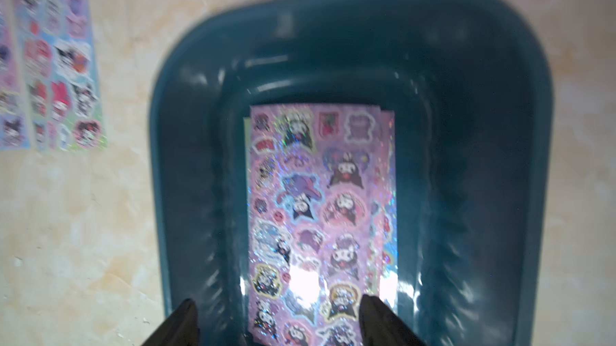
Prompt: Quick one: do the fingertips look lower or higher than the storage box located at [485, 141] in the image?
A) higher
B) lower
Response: B

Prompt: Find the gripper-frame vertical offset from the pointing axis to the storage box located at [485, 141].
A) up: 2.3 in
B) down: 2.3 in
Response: A

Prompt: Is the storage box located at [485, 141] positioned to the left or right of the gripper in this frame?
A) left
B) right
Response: B

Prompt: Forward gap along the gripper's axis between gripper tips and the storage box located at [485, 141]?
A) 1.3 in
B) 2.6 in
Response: A

